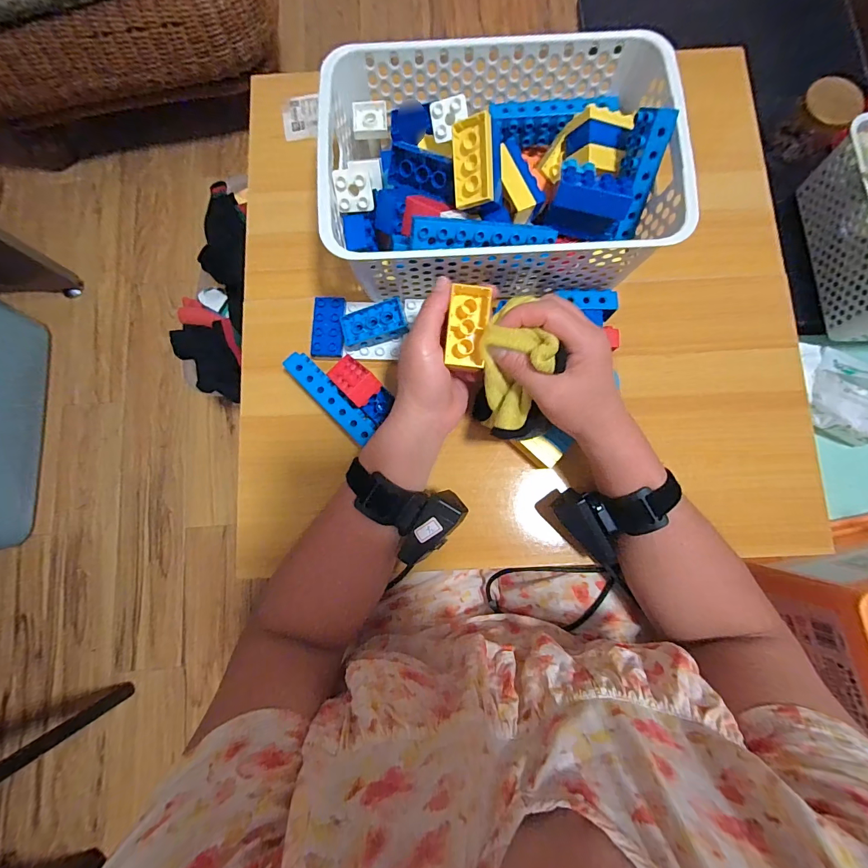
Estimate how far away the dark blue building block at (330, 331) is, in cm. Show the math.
Edge pixels: (330, 296), (326, 358)
True size ≈ 6.5 cm
Apparent size = sqrt((330 - 326)^2 + (358 - 296)^2) = 62 px
Focal length ≈ 390 px
Distance = focal length * true size / apparent size = 390 * 6.5 / 62 = 40.9 cm
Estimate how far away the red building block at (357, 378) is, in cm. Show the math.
Edge pixels: (336, 362), (371, 397)
True size ≈ 4.9 cm
Apparent size = sqrt((371 - 336)^2 + (397 - 362)^2) = 49 px
Distance = focal length * true size / apparent size = 390 * 4.9 / 49 = 39.0 cm
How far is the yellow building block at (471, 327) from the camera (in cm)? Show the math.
Edge pixels: (474, 285), (461, 370)
True size ≈ 7.0 cm
Apparent size = sqrt((474 - 461)^2 + (370 - 285)^2) = 86 px
Distance = focal length * true size / apparent size = 390 * 7.0 / 86 = 31.7 cm
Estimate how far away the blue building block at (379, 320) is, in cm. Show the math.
Edge pixels: (342, 334), (405, 314)
True size ≈ 6.7 cm
Apparent size = sqrt((405 - 342)^2 + (334 - 314)^2) = 66 px
Distance = focal length * true size / apparent size = 390 * 6.7 / 66 = 39.6 cm
